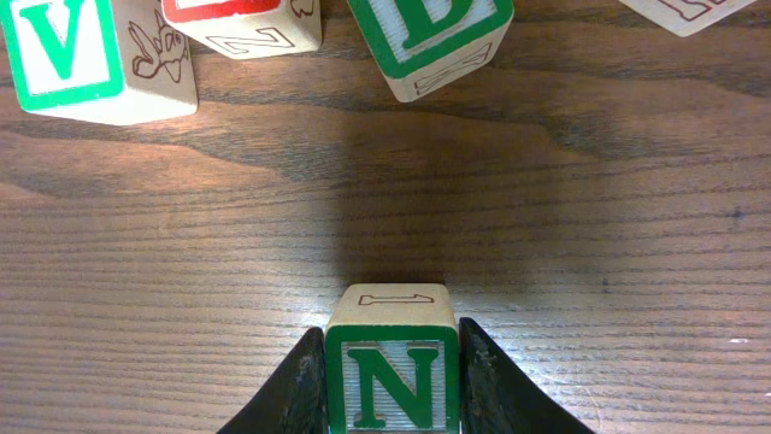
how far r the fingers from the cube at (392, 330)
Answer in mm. Around 14 millimeters
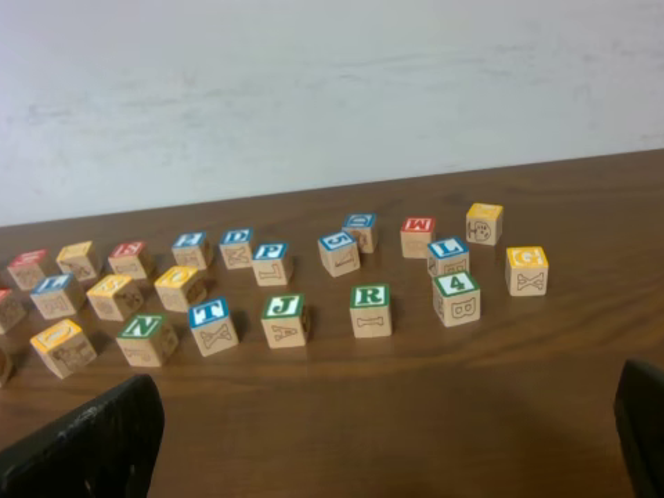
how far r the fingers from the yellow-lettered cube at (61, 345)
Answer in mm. Around 353 millimeters
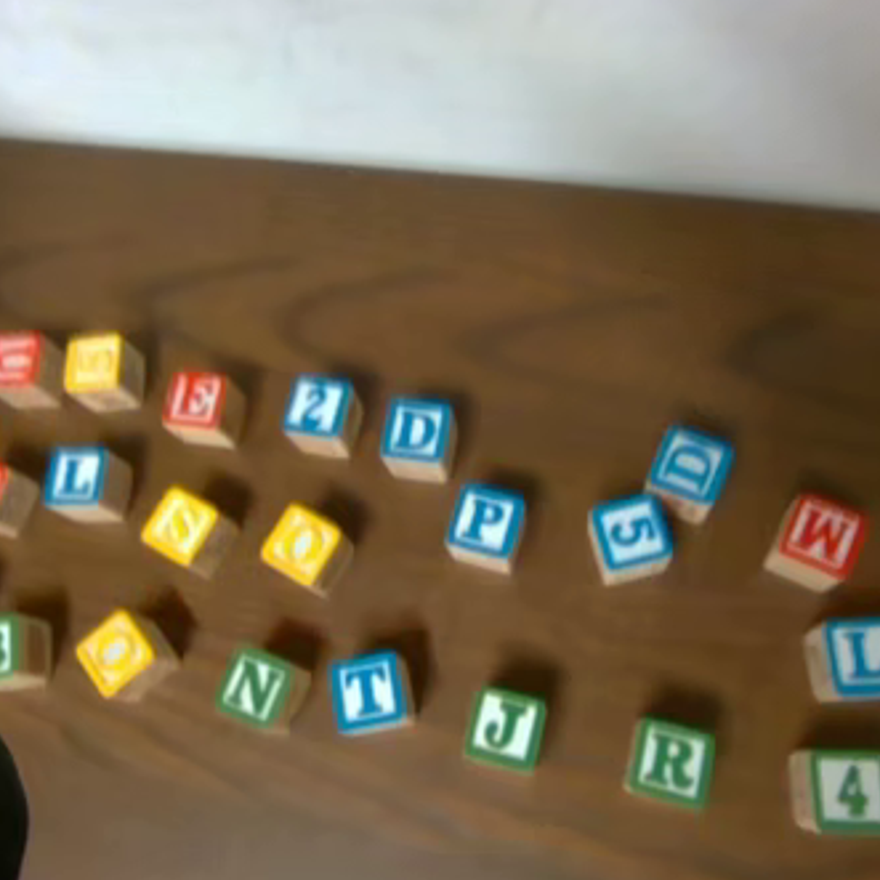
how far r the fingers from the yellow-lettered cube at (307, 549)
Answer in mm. Around 314 millimeters
